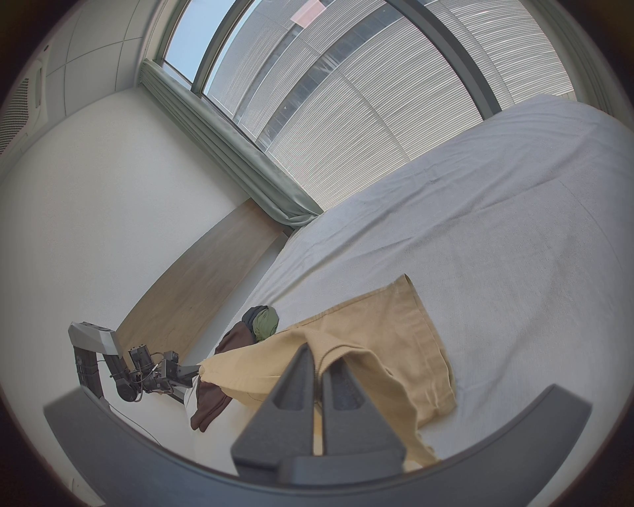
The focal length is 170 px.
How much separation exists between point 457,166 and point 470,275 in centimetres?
43.9

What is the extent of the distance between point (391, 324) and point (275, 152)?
1354mm

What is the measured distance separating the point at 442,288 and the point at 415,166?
696 millimetres

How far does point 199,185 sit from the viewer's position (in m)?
1.103

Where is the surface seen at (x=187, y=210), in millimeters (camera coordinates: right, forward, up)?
(-901, 996, 308)

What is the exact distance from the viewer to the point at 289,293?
2.081 feet

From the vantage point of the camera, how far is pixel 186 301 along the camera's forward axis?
32.33 inches

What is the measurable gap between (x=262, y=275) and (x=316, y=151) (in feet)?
3.149

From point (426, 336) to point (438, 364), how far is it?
0.043 meters

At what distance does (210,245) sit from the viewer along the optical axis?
1025 millimetres

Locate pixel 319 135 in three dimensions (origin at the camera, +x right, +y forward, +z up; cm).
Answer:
(2.0, 99.4, 79.0)

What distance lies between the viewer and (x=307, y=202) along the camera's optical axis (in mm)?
1301

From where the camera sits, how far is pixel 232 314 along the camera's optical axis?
976 millimetres

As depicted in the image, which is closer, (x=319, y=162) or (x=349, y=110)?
(x=349, y=110)

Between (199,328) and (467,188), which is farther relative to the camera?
(199,328)

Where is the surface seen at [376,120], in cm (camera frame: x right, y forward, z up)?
(35.7, 81.9, 79.6)

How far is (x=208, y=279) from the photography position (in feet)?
3.108

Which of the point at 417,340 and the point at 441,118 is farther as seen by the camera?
the point at 441,118

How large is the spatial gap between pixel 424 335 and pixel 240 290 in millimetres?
1090

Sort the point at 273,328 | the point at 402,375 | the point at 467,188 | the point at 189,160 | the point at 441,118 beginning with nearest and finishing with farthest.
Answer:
the point at 402,375 < the point at 467,188 < the point at 273,328 < the point at 441,118 < the point at 189,160

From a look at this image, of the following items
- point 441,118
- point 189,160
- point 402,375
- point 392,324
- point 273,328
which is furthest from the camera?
point 189,160

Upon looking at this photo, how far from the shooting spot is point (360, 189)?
117.1 cm

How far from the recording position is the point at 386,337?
22.9cm
